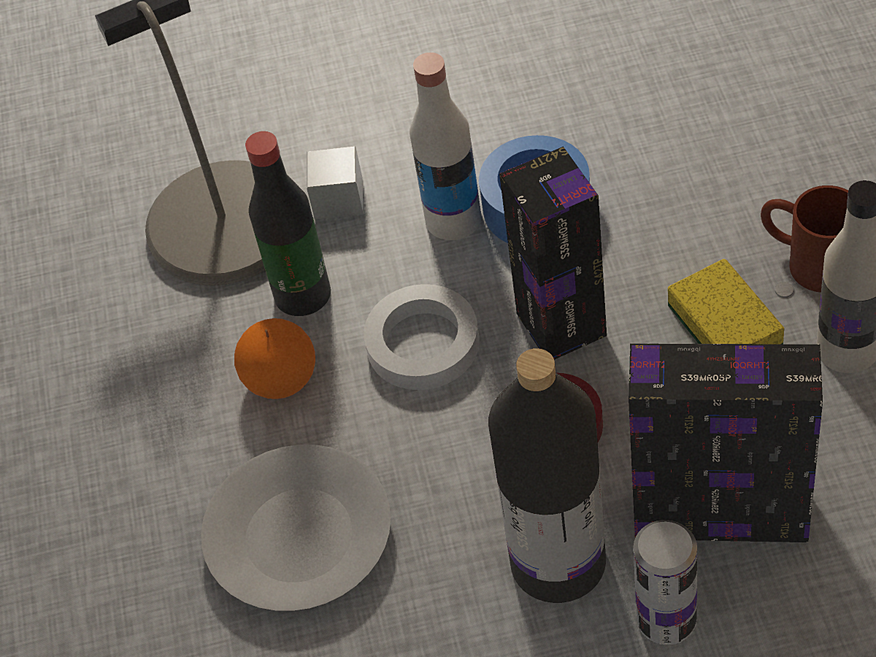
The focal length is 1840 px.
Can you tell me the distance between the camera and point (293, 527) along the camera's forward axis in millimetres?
1732

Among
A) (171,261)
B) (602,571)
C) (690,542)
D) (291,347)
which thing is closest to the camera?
(690,542)

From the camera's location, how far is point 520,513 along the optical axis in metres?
1.548

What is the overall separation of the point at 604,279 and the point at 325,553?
1.352ft

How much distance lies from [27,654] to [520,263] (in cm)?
58.6

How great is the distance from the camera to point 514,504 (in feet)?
5.065

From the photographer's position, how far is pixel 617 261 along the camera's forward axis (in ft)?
6.184

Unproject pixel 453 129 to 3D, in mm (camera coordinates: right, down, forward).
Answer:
(15, -196, 1808)

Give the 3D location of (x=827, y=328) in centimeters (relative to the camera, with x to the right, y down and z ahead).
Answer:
(36.8, 0.0, 173.6)

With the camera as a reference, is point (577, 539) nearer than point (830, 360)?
Yes

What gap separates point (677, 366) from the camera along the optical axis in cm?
152.2

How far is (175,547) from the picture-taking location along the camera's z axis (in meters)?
1.738

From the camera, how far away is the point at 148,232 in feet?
6.418

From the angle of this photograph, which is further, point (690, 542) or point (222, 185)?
point (222, 185)

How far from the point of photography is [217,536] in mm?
1721

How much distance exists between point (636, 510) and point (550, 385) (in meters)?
0.254

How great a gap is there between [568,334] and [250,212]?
0.332m

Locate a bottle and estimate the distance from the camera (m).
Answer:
[850,287], 1.667 m
